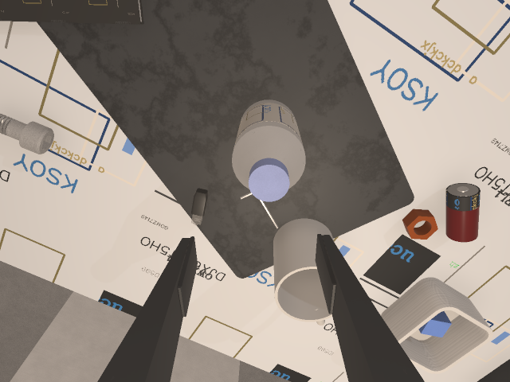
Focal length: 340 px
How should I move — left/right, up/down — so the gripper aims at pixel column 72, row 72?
Approximately 18.7 cm to the left and 5.2 cm up.
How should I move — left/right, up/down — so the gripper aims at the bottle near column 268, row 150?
Approximately 1.1 cm to the right and 1.3 cm up.
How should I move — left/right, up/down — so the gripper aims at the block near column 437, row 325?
Approximately 24.0 cm to the right and 25.8 cm down.
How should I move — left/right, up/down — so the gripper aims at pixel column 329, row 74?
Approximately 7.7 cm to the right and 5.1 cm up.
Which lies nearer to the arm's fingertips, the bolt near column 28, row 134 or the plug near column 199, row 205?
The plug, it's closer.
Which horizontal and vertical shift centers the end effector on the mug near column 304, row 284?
About 6.2 cm to the right and 19.3 cm down.
